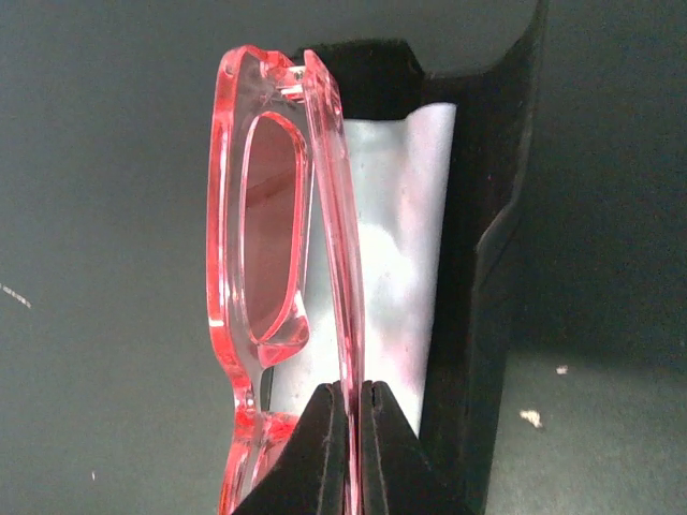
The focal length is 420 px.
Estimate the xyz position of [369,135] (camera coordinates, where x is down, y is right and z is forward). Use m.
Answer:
(-0.044, 0.011, 0.150)

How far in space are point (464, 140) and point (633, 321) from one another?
0.073m

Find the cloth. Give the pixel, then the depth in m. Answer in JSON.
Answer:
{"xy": [403, 236], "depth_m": 0.132}

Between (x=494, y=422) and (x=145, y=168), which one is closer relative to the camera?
(x=494, y=422)

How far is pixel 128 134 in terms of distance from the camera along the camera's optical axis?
0.203 metres

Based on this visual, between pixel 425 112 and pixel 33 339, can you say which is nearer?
pixel 425 112

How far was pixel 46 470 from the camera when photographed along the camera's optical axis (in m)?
0.226

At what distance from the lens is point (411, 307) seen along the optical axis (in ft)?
0.420

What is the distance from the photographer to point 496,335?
13.2 centimetres

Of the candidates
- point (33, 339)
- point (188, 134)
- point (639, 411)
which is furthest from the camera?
point (33, 339)

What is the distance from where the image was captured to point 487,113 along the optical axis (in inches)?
5.18

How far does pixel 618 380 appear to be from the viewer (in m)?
0.122

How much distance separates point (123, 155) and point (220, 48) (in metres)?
0.071

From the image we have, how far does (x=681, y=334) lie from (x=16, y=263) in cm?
30.8

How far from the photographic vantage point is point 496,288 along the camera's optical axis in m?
0.129

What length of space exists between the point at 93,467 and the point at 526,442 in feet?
0.677

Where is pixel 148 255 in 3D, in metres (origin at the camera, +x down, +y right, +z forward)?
(-0.001, -0.090, 0.197)

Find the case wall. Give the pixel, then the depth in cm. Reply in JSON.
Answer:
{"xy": [488, 247], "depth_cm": 12.7}

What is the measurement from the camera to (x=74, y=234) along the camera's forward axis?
0.219 meters
